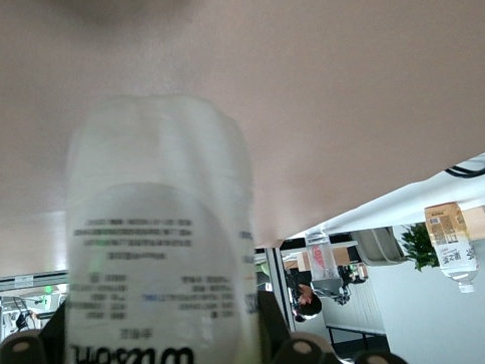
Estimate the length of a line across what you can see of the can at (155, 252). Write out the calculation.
Physical size ≈ 6.3 cm
Edge pixels: (67, 252), (253, 252)
Size in the image = 253 - 67 = 186 px
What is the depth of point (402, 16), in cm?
20.1
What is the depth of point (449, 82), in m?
0.29
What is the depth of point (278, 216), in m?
0.79
